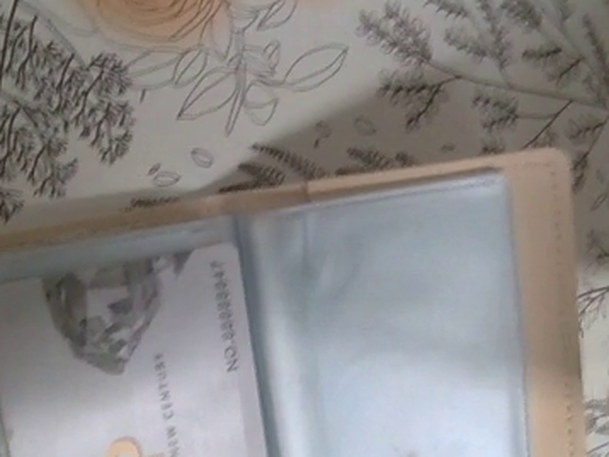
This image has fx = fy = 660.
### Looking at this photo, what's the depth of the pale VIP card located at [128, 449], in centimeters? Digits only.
14

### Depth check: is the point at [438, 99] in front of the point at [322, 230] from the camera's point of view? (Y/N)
N

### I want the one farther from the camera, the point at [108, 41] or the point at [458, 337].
point at [458, 337]

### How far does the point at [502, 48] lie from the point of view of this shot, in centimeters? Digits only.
21

